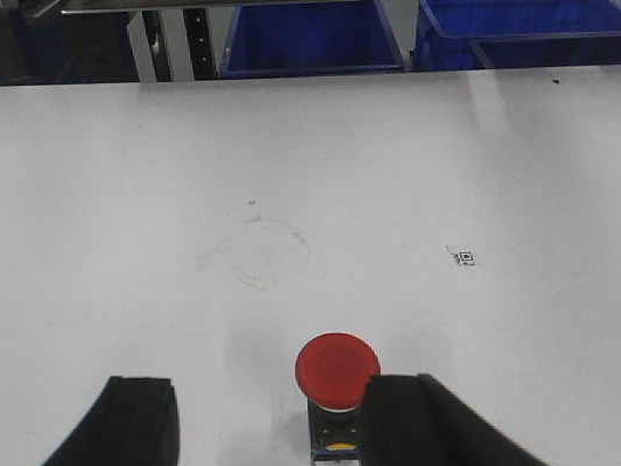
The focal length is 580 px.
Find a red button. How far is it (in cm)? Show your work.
Location: (336, 364)
Edge pixels: (314, 403), (355, 337)
Size in the image = √((355 - 314)² + (403 - 337)²) = 78 px
True size ≈ 3.7 cm
Distance from the camera = focal length × true size / size in the image = 580 × 3.7 / 78 = 27.5 cm
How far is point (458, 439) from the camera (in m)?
0.089
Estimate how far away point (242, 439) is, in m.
0.322
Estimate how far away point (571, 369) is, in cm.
34.2
